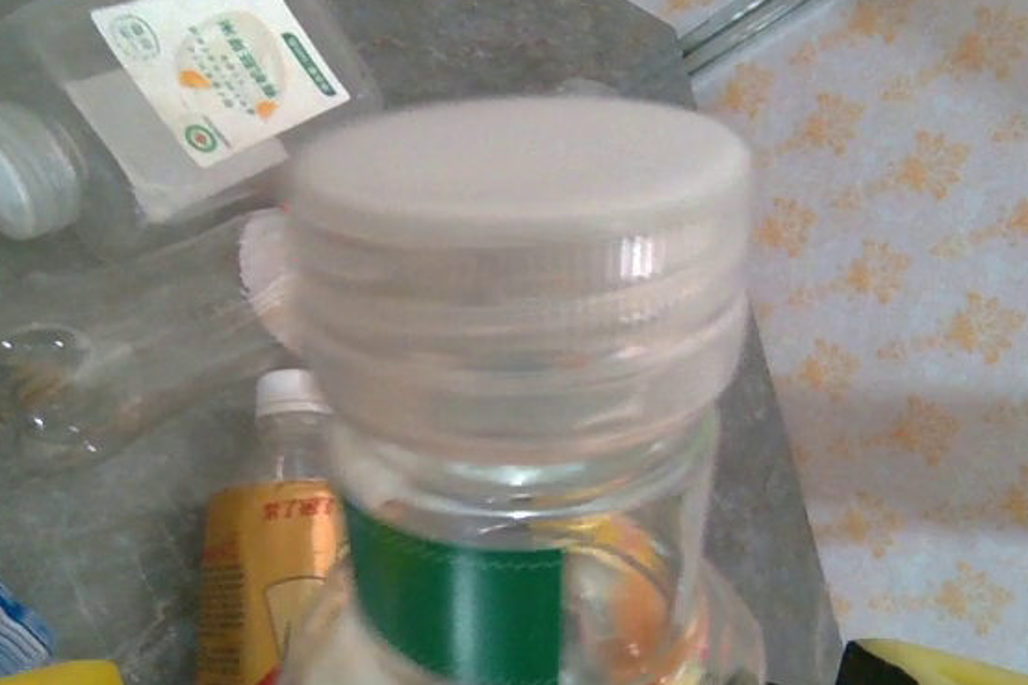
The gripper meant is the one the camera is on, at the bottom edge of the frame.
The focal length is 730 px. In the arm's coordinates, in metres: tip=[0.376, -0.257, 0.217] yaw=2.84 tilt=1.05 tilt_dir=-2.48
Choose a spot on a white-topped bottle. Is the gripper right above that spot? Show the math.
White-topped bottle: at (149, 99)
Going straight down, the gripper lands at: (36, 676)
Offset right in the picture ≈ -0.012 m, after correcting for the viewing angle (in raw pixels, the point is right of the landing spot)
Offset up in the picture ≈ 0.187 m
Picture right, in the arm's axes = (cos(yaw), sin(yaw)) = (cos(2.84), sin(2.84)) = (-0.955, 0.297)
Picture up, in the arm's axes = (-sin(yaw), cos(yaw)) = (-0.297, -0.955)
Move = offset right × picture right + offset up × picture up = -0.012 × (-0.955, 0.297) + 0.187 × (-0.297, -0.955) = (-0.044, -0.182) m
New position = tip + move = (0.376, -0.257) + (-0.044, -0.182) = (0.332, -0.439) m
Length of the move = √((-0.044)² + (-0.182)²) = 0.187 m
Lined up (within 0.02 m)? 0.187 ≥ 0.02, so no
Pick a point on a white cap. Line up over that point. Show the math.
White cap: at (13, 166)
Going straight down, the gripper lands at: (36, 676)
Offset right in the picture ≈ -0.044 m
Offset up in the picture ≈ 0.148 m
Picture right, in the arm's axes = (cos(yaw), sin(yaw)) = (cos(2.84), sin(2.84)) = (-0.955, 0.297)
Picture up, in the arm's axes = (-sin(yaw), cos(yaw)) = (-0.297, -0.955)
Move = offset right × picture right + offset up × picture up = -0.044 × (-0.955, 0.297) + 0.148 × (-0.297, -0.955) = (-0.002, -0.154) m
New position = tip + move = (0.376, -0.257) + (-0.002, -0.154) = (0.374, -0.411) m
Length of the move = √((-0.002)² + (-0.154)²) = 0.154 m
Lined up before moving (within 0.02 m)? 0.154 ≥ 0.02, so no
